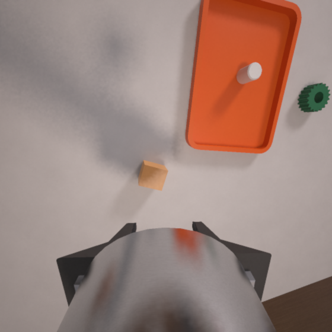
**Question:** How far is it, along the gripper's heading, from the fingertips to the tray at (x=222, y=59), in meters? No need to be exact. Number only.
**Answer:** 0.16

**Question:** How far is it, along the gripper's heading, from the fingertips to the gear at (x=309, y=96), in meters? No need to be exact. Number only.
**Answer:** 0.16

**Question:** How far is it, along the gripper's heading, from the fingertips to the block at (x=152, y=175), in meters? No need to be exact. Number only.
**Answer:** 0.10

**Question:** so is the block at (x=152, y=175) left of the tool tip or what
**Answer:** Yep.

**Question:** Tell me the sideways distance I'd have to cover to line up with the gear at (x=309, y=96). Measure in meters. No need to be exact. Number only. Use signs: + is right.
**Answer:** +0.23

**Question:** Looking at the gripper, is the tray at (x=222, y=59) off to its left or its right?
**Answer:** right

